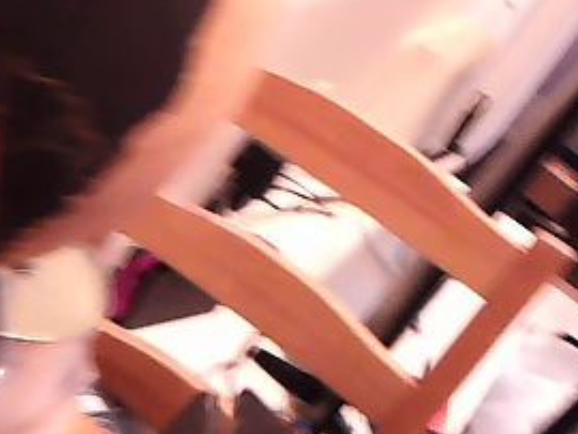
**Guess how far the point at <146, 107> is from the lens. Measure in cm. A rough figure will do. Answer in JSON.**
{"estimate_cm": 30}

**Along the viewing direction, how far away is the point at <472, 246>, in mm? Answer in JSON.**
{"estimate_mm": 716}

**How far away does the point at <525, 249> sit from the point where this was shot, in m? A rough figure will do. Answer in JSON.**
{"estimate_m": 0.70}

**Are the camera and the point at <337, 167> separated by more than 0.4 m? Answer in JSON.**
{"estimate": true}

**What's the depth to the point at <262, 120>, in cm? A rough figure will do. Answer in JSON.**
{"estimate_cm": 75}

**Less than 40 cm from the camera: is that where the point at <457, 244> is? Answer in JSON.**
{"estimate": false}

